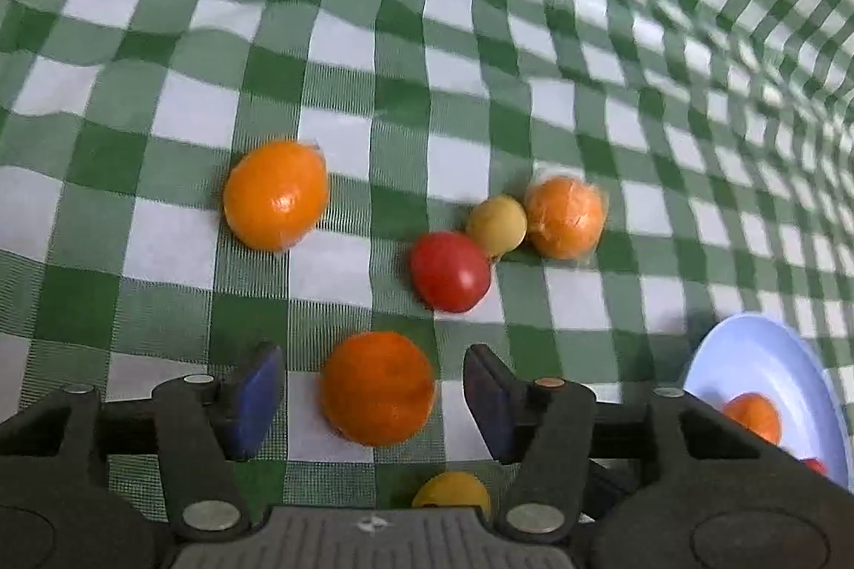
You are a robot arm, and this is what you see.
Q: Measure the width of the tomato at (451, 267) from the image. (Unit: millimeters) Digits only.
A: 32
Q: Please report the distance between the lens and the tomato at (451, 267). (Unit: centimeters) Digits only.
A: 21.2
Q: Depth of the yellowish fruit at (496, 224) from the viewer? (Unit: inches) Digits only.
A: 9.3
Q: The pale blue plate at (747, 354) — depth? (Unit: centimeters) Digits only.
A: 26.2
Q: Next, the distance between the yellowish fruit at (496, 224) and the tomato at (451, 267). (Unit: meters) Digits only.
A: 0.037
